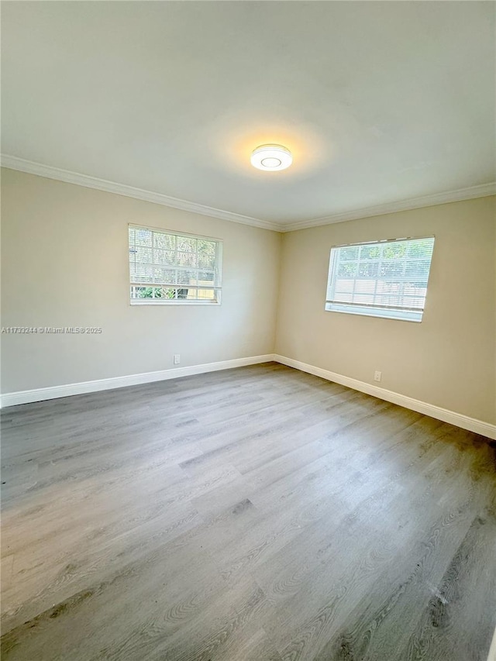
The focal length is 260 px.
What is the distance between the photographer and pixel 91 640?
39.6 inches

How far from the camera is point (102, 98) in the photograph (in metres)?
1.58

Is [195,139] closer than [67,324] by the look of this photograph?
Yes

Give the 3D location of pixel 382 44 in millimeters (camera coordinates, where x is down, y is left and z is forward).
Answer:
(-1267, -596, 1153)

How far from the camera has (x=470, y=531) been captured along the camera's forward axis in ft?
5.16

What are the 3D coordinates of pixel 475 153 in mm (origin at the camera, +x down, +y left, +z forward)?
(-1342, -1720, 1968)

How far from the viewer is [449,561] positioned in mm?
1404

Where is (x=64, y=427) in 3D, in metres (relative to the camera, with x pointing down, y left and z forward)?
(0.91, 1.72, 2.44)

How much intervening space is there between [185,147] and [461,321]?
316cm

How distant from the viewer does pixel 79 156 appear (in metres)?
2.35

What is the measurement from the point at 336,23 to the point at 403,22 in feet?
0.87

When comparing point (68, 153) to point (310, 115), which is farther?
point (68, 153)

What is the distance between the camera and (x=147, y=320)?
354cm

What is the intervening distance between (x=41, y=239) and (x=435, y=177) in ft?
12.9

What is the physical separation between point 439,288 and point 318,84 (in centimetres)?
248

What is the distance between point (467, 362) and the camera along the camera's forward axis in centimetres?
275

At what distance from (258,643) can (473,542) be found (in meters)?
1.36

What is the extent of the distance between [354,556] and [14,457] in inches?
96.4

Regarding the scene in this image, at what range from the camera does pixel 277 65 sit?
128 centimetres

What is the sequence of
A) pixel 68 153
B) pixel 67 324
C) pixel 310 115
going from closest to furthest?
1. pixel 310 115
2. pixel 68 153
3. pixel 67 324

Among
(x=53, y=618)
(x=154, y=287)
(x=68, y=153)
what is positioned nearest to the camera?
(x=53, y=618)

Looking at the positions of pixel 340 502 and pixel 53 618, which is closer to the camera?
pixel 53 618

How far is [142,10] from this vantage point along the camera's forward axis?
1.06 meters
